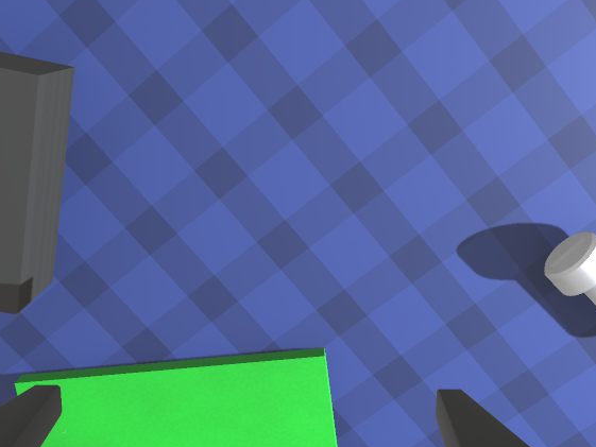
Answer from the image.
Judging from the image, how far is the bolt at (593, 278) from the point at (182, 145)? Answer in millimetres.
103 millimetres

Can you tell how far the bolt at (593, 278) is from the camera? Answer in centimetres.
16.4 centimetres

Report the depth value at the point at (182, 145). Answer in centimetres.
17.6 centimetres

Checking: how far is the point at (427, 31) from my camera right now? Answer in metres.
0.164 metres

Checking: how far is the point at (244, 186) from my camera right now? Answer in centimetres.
17.8 centimetres

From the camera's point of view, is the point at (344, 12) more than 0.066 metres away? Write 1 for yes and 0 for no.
1

